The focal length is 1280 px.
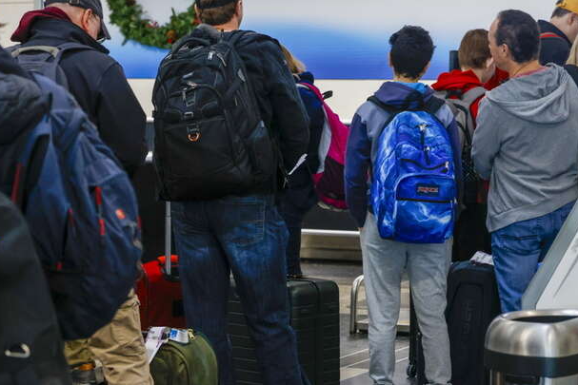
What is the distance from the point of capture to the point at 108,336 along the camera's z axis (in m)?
3.94

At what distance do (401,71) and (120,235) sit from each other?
9.00 ft

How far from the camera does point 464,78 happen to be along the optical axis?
602cm

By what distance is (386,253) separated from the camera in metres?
5.24

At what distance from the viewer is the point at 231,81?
4.39 meters

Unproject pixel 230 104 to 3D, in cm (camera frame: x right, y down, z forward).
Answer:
(-20, -30, 437)

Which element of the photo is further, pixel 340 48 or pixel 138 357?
pixel 340 48

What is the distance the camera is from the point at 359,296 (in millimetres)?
9115

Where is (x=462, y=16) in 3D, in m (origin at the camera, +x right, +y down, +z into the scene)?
(1.47, -1.50, 10.94)

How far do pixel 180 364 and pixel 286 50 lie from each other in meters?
1.70

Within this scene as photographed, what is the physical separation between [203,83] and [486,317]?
1823 millimetres

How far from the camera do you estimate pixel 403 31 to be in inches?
208

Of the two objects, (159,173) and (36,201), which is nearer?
(36,201)

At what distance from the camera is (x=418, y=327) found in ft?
18.2

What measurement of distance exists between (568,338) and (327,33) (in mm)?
8582

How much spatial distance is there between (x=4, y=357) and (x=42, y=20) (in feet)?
6.70

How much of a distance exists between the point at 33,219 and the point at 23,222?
0.26 metres

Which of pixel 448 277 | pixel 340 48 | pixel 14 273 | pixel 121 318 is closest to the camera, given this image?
pixel 14 273

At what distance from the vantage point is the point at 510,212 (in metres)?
5.09

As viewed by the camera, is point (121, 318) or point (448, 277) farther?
point (448, 277)

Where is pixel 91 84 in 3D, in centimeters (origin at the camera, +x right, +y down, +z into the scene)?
(-62, -34, 404)

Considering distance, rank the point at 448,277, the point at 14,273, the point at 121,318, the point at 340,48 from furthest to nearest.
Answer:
the point at 340,48 > the point at 448,277 > the point at 121,318 > the point at 14,273

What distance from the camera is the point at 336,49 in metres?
11.4
